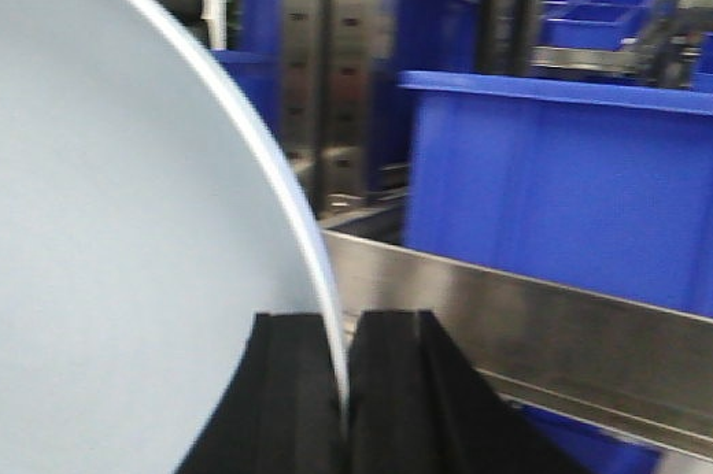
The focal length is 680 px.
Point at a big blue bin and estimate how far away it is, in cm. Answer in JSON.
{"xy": [630, 192], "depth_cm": 49.0}
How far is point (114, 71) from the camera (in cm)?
13.4
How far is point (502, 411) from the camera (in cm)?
8.3
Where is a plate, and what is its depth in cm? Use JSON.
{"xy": [106, 215], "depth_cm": 14.4}
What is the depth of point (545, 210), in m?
0.524
